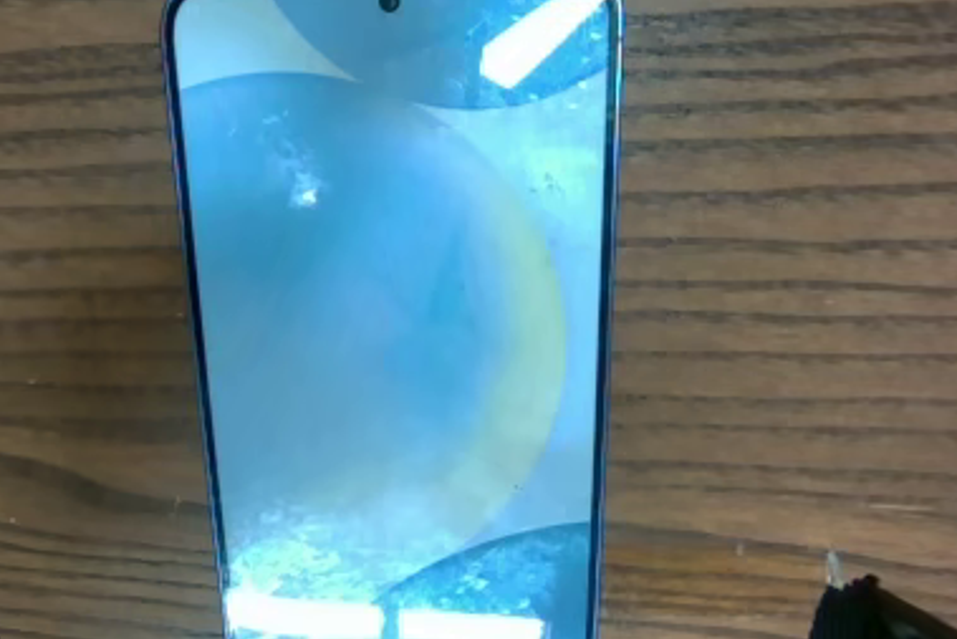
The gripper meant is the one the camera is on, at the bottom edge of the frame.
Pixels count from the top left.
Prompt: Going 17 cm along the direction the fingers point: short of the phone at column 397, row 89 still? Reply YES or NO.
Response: NO.

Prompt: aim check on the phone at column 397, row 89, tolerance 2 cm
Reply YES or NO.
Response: NO.

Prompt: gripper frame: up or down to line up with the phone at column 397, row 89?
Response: Up.

